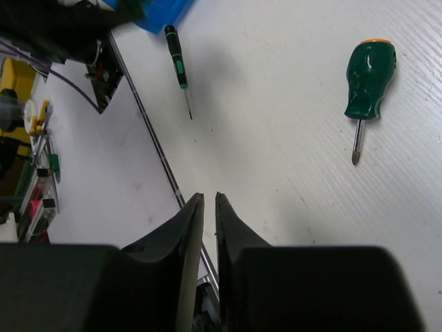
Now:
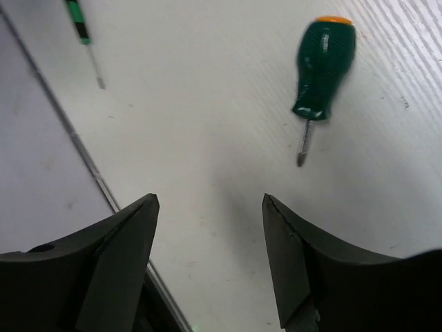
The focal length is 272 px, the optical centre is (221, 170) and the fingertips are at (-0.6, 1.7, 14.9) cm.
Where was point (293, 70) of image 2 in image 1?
[346, 85]
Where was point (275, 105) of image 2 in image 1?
[331, 116]
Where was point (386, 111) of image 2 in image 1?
[431, 110]
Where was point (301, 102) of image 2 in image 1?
[351, 105]
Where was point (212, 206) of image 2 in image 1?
[275, 211]
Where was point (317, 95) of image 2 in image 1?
[365, 99]
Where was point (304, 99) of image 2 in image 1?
[354, 103]
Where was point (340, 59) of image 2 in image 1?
[382, 68]
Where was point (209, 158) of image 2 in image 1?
[274, 167]
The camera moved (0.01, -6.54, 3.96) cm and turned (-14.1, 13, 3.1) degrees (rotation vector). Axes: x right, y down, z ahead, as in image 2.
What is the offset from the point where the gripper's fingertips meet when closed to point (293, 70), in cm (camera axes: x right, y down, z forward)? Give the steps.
Match in image 1: (346, 85)
Lens distortion: small
Without the rotation = (346, 85) rotated by (14.1, -13, -3.1) degrees = (280, 8)
Shift in y = 8 − 70 = -62 px
Pixels from centre = 8 − 170 = -162 px
Depth = (focal length × move down − pixels from centre × move ahead) ÷ shift = (272 × (-6.54) − (-162) × 3.96) ÷ (-62) = (-1778.88 − (-641.52)) ÷ (-62) = -1137.36 ÷ (-62) = 18.3 cm
Right of the camera = (x − centre x) × depth ÷ focal length = (293 − 221) × 18.3 ÷ 272 = 4.8 cm
Down from the camera = (y − centre y) × depth ÷ focal length = (70 − 170) × 18.3 ÷ 272 = -6.7 cm
Offset = (right, down, depth) − fingertips = (4.8, -6.7, 18.3) − (-0.6, 1.7, 14.9) = (5.4, -8.4, 3.4) cm
Between the fingers? no
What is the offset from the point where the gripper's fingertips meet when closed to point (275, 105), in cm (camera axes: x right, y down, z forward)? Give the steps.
Match in image 1: (331, 116)
Lens distortion: small
Without the rotation = (331, 116) rotated by (14.1, -13, -3.1) degrees = (265, 43)
Shift in y = 43 − 105 = -62 px
Pixels from centre = 43 − 170 = -127 px
Depth = (focal length × move down − pixels from centre × move ahead) ÷ shift = (272 × (-6.54) − (-127) × 3.96) ÷ (-62) = (-1778.88 − (-502.92)) ÷ (-62) = -1275.96 ÷ (-62) = 20.6 cm
Right of the camera = (x − centre x) × depth ÷ focal length = (275 − 221) × 20.6 ÷ 272 = 4.1 cm
Down from the camera = (y − centre y) × depth ÷ focal length = (105 − 170) × 20.6 ÷ 272 = -4.9 cm
Offset = (right, down, depth) − fingertips = (4.1, -4.9, 20.6) − (-0.6, 1.7, 14.9) = (4.7, -6.6, 5.7) cm
Between the fingers? no
